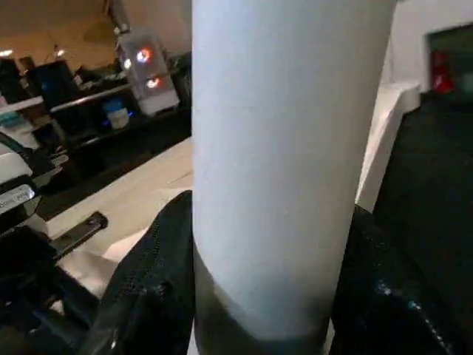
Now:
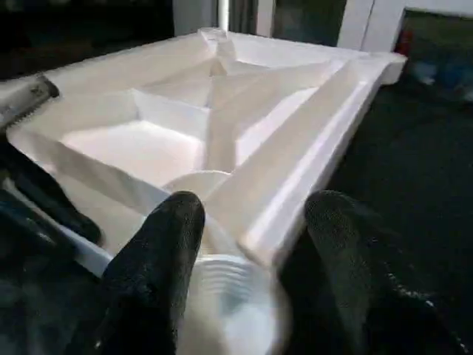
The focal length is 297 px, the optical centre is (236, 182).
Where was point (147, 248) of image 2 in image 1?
on the gripper
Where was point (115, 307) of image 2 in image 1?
on the gripper
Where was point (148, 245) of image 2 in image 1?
on the gripper
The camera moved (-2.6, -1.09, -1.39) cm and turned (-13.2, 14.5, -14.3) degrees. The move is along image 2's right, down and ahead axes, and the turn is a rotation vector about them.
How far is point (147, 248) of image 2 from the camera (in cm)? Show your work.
Same point in image 1: it moves with the camera, so can't triangulate
Estimated depth ~ 7.4 cm
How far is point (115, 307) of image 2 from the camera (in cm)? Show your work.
Same point in image 1: it moves with the camera, so can't triangulate
Estimated depth ~ 6.0 cm
